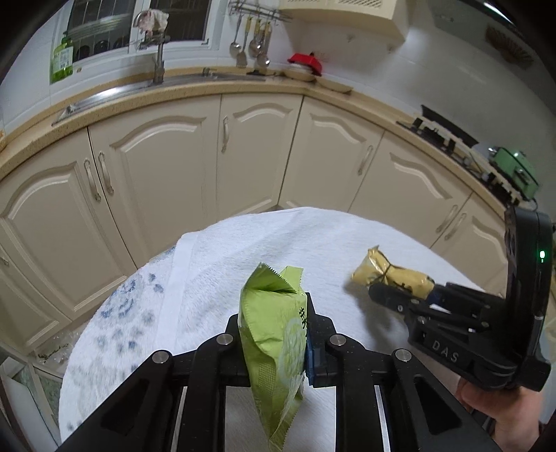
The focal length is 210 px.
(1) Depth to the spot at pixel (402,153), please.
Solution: 0.565 meters
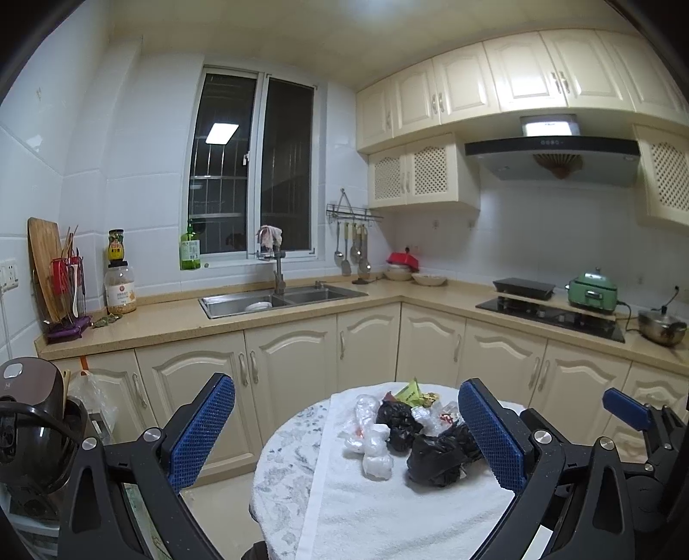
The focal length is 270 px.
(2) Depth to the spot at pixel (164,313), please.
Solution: 0.959 meters
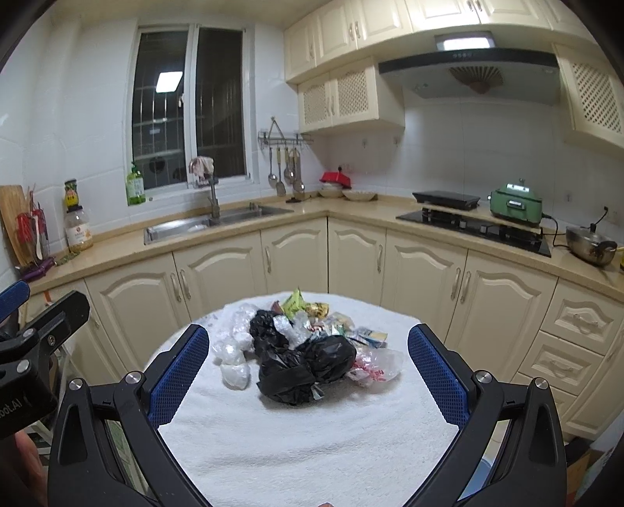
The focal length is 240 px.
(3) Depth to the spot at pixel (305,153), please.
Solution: 1.807 meters
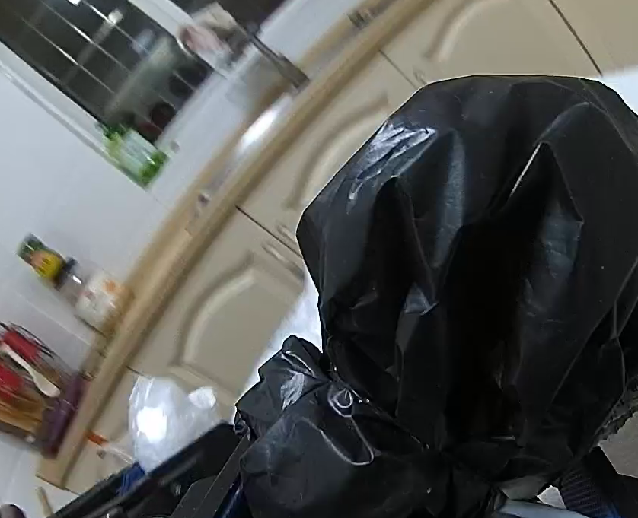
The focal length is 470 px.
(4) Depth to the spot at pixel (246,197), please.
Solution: 0.906 meters
